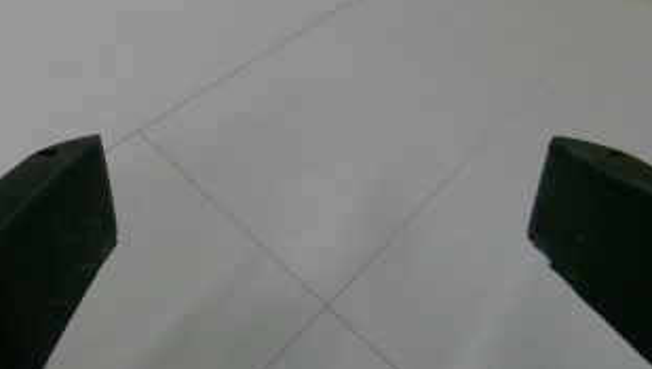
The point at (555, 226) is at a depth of 9 cm.
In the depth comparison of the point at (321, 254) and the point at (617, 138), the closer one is the point at (321, 254).
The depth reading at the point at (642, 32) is 24 cm.
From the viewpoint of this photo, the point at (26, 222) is 6 cm away.
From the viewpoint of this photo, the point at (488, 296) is 14 cm away.
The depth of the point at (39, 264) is 6 cm.
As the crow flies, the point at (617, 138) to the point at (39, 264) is 20 cm.
